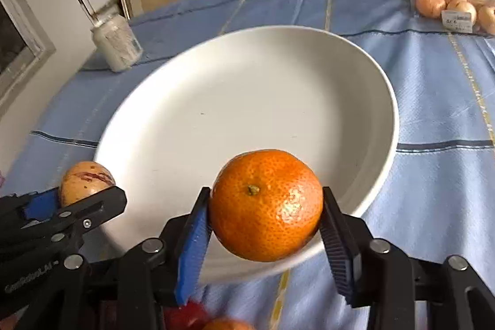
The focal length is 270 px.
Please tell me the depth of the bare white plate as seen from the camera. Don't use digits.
two hundred forty-one millimetres

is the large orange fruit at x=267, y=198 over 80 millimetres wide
nope

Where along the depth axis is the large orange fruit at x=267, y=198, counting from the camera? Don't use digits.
ninety-six millimetres

